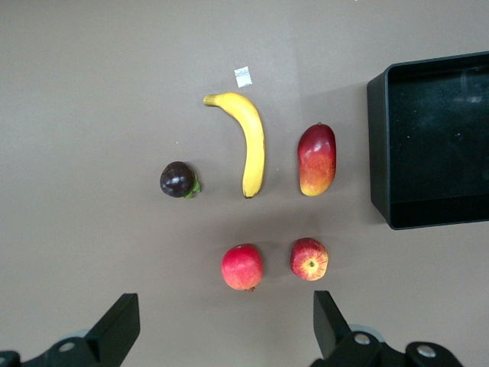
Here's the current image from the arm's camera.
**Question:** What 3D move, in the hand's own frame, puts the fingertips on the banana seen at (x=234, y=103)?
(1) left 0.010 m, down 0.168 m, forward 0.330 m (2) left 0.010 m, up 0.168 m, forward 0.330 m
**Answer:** 2

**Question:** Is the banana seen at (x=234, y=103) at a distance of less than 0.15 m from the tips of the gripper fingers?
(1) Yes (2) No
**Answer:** 2

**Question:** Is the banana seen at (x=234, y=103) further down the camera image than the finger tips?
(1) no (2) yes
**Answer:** 1

